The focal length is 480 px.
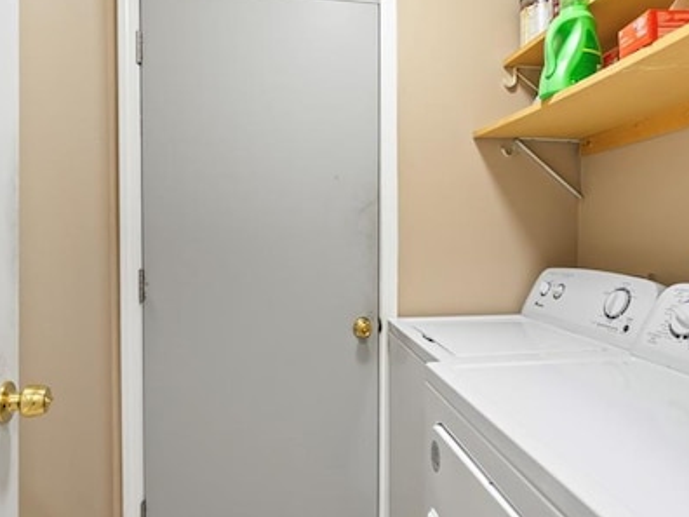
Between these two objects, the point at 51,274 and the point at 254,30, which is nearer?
the point at 51,274

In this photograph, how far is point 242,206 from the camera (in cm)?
181

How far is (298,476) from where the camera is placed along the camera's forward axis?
6.25ft

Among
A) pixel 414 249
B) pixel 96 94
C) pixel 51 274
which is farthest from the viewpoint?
pixel 414 249

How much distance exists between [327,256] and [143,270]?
2.20ft

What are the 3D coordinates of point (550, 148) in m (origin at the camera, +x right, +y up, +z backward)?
(0.88, 0.47, -1.97)

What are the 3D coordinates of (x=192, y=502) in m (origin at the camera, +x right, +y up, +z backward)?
(-0.56, -0.90, -1.87)

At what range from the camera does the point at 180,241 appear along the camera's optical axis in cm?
180

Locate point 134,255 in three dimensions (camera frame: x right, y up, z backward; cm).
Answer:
(-75, 2, -178)

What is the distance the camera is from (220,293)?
1830 mm

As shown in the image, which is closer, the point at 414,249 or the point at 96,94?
the point at 96,94

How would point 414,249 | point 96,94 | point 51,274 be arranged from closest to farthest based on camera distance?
point 51,274 → point 96,94 → point 414,249

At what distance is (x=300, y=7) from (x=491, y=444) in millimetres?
1645

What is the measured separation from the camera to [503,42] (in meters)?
1.92

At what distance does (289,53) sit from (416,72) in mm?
503

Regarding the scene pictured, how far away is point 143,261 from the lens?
5.90 feet

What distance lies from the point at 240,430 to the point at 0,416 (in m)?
1.10

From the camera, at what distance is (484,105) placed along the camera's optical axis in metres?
1.93

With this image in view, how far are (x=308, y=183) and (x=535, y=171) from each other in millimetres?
948

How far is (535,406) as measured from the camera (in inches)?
36.7

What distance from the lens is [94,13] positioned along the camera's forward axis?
1589 millimetres

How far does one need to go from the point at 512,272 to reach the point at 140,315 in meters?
1.46
